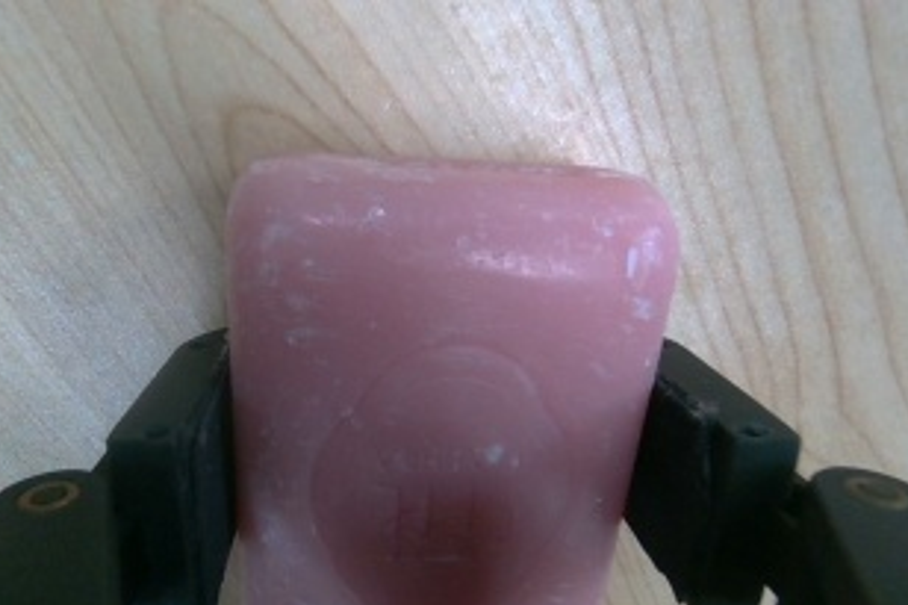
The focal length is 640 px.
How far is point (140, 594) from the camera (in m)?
0.068
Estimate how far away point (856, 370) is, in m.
0.106
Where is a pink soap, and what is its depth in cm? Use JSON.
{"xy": [452, 287], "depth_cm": 6.6}
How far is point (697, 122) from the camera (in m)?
0.092
